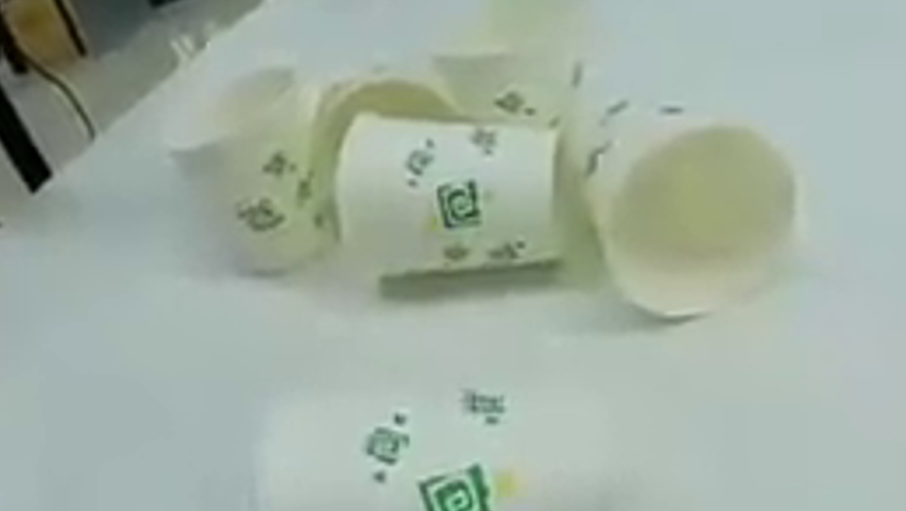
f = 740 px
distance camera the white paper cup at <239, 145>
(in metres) Looks like 0.319 metres.
